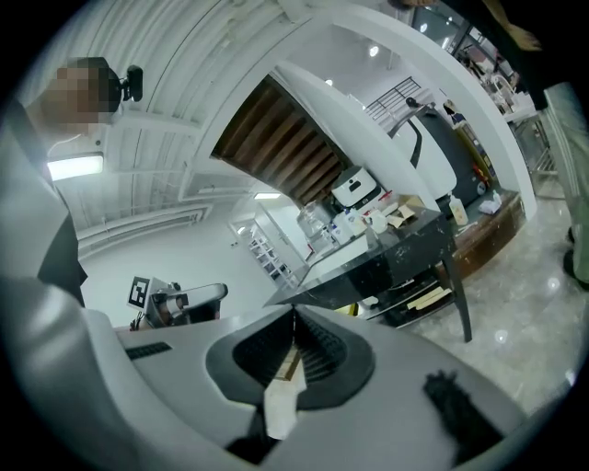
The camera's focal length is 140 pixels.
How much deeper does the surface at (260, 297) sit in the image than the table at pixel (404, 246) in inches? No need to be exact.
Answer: Measured from the camera, the surface at (260, 297) sits behind the table at pixel (404, 246) by 81 in.
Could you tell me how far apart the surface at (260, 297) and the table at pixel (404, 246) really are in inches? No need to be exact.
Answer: distance from the surface at (260, 297) to the table at pixel (404, 246) is roughly 101 in
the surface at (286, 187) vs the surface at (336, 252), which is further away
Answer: Of the surface at (286, 187) and the surface at (336, 252), the one with the larger depth is the surface at (286, 187).
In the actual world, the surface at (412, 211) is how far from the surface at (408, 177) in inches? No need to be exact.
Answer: Measured point to point, the surface at (412, 211) and the surface at (408, 177) are 24 in apart.
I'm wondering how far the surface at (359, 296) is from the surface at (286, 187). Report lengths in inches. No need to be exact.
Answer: In the real scene, the surface at (286, 187) and the surface at (359, 296) are separated by 100 in, point to point.
